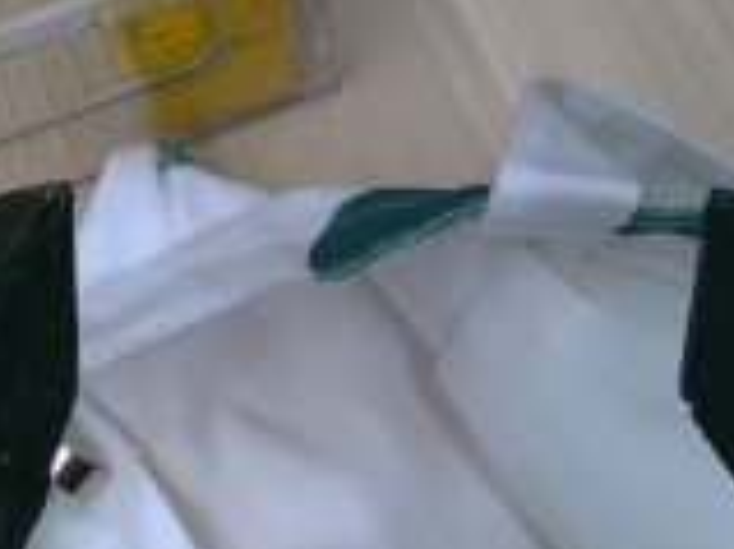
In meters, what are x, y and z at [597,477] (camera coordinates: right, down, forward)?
(0.044, 0.039, 0.203)

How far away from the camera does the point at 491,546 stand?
0.705ft

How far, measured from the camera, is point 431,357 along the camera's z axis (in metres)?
0.235

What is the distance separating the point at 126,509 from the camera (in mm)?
211

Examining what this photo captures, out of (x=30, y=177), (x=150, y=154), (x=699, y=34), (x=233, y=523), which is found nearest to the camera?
(x=233, y=523)

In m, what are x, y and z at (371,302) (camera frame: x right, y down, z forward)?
(0.000, 0.006, 0.234)

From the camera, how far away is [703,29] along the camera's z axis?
0.925ft

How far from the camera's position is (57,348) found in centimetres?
8.9

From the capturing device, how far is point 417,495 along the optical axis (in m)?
0.215

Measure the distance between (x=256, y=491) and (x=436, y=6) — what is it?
0.479 feet

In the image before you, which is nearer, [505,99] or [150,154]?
[150,154]

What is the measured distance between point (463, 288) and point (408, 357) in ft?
0.085

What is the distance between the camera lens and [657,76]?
27.7 cm

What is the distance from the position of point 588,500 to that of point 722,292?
118 millimetres

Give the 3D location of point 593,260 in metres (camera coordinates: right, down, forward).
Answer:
(0.044, -0.003, 0.201)

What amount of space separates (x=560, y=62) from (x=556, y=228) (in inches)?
4.37

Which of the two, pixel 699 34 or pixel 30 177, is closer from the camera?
pixel 30 177

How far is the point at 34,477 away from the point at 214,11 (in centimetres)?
15.0

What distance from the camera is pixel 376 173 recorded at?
265mm

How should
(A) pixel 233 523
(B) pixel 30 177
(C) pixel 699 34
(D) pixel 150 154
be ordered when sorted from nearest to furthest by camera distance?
(A) pixel 233 523
(D) pixel 150 154
(B) pixel 30 177
(C) pixel 699 34

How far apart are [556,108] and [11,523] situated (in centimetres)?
14.3

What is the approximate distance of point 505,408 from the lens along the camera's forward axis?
0.212 metres
